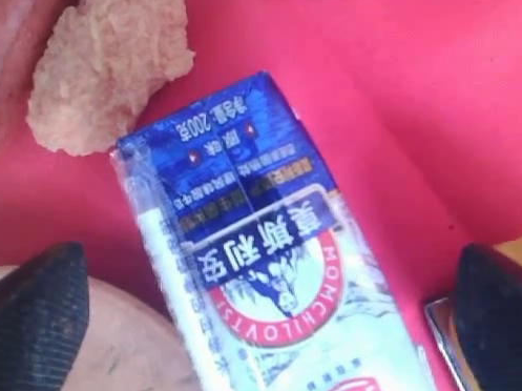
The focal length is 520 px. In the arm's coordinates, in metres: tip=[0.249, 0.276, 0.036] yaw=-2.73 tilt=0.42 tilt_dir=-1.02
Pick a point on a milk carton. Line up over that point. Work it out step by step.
Milk carton: pixel (252, 241)
Spot straight below the gripper: (277, 278)
Gap right in the image ~ -0.006 m
Gap up in the image ~ 0.008 m
Image right, in the arm's axes = (cos(yaw), sin(yaw)) = (cos(-2.73), sin(-2.73)) = (-0.916, -0.400)
Image up, in the arm's axes = (-sin(yaw), cos(yaw)) = (0.400, -0.916)
Move = gap right * image right + gap up * image up = -0.006 * (-0.916, -0.400) + 0.008 * (0.400, -0.916) = (0.009, -0.005) m
Target = tip + move = (0.249, 0.276) + (0.009, -0.005) = (0.258, 0.271) m
Length of the move = sqrt(0.009**2 + (-0.005)**2) = 0.010 m
Lined up already (within 0.02 m)? 0.010 < 0.02, so yes
